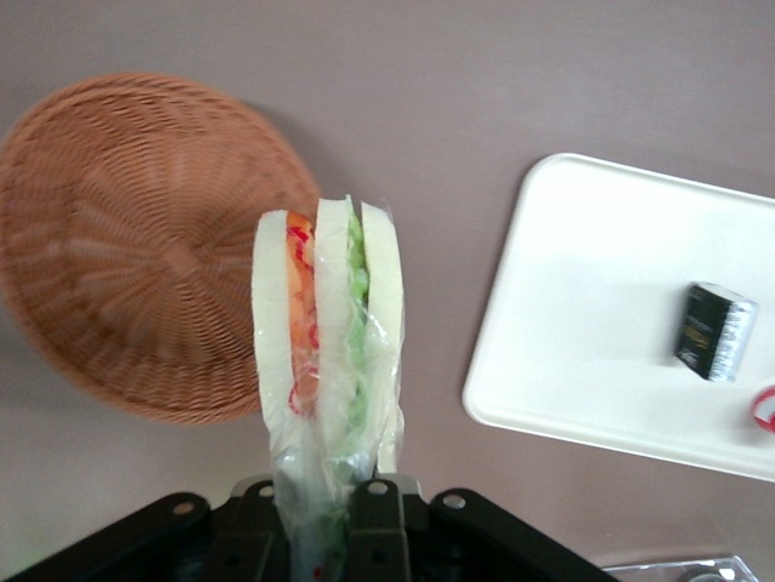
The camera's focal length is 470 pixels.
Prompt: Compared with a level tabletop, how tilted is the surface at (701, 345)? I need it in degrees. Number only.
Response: 87

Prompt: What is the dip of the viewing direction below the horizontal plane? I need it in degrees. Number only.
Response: 73

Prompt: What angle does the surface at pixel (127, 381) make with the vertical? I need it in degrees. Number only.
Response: 30

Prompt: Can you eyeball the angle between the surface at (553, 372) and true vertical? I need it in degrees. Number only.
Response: 89

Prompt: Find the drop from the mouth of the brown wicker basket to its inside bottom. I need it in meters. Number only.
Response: 0.04

